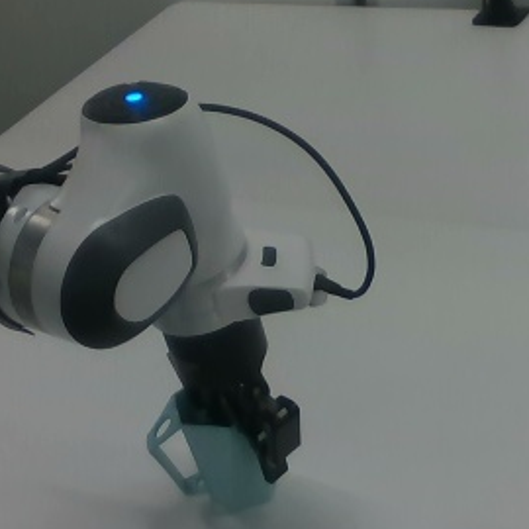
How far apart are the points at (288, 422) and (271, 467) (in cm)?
7.3
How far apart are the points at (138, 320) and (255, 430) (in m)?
0.215
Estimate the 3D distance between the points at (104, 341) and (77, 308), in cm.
3.4
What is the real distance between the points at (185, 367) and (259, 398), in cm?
6.2
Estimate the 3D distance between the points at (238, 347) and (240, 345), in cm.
0.2
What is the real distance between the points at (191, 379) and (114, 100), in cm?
22.9
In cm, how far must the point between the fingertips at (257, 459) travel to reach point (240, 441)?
2.5
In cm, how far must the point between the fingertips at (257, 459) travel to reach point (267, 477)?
3.3
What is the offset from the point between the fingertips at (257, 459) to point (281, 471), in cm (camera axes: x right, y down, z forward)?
2.1, 0.5, -3.0
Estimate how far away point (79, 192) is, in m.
0.737
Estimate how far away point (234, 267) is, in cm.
83.2
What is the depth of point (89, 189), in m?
0.737
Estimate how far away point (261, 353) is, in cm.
90.0
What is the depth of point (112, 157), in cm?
74.2
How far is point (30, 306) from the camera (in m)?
0.735
